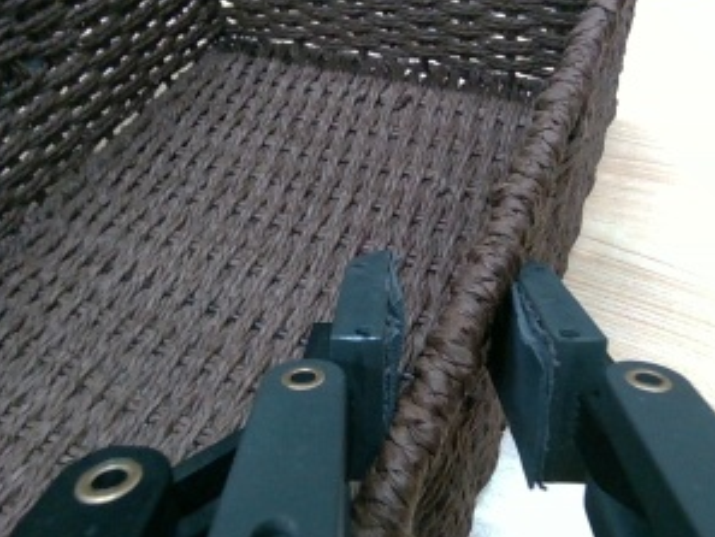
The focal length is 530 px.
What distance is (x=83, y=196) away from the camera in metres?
0.276

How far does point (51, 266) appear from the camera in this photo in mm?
254

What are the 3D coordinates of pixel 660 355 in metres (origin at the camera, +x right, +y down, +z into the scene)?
(0.118, 0.034, 0.194)

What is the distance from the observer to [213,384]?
20.4 cm

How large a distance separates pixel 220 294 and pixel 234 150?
0.088 m

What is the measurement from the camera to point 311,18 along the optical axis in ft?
0.960

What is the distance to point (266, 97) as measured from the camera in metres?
0.297

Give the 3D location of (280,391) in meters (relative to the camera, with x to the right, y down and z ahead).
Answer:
(-0.010, 0.016, 0.068)

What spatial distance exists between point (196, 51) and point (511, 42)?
188 millimetres

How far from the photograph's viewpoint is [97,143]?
29.3cm

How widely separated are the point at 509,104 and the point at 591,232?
0.254 feet

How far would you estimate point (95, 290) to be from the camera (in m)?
0.242

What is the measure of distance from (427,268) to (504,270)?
4.98 inches

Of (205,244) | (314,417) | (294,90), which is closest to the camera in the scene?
(314,417)

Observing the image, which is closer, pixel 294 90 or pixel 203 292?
pixel 203 292

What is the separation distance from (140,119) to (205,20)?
0.075 metres

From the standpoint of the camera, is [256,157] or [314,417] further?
[256,157]

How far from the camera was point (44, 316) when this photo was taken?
238mm

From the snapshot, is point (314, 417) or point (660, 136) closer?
point (314, 417)

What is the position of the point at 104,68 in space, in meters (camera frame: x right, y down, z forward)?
(-0.132, -0.105, 0.284)

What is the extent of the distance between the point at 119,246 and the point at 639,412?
0.243 meters

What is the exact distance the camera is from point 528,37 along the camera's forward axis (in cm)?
24.3

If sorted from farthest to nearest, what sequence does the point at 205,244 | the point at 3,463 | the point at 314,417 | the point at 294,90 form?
the point at 294,90 > the point at 205,244 > the point at 3,463 > the point at 314,417
